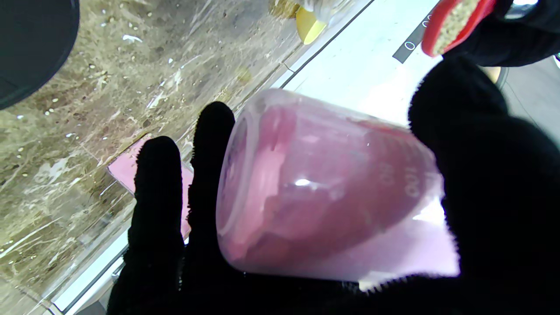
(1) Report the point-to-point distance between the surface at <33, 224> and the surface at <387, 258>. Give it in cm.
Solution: approximately 27.4 cm
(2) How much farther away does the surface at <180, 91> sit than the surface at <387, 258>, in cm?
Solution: approximately 16.8 cm
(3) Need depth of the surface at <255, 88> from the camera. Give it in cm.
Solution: approximately 49.5 cm
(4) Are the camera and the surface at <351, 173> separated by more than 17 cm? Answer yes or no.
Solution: no
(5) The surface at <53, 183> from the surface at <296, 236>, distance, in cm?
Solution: approximately 21.2 cm
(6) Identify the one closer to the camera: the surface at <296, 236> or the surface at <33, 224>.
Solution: the surface at <296, 236>
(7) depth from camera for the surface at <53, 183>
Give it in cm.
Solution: approximately 18.6 cm
